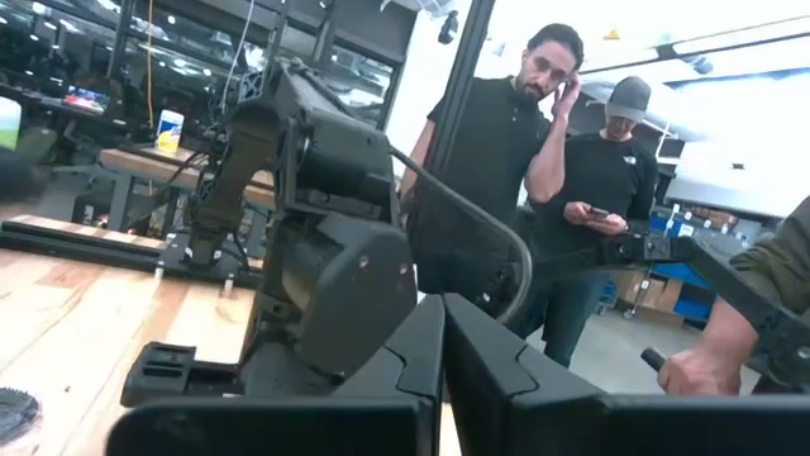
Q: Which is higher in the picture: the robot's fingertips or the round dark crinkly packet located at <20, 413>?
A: the robot's fingertips
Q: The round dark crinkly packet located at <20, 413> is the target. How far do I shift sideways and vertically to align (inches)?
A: 12.7 in left; 7.6 in down
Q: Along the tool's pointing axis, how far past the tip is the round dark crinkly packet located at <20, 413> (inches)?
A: 6.3 in
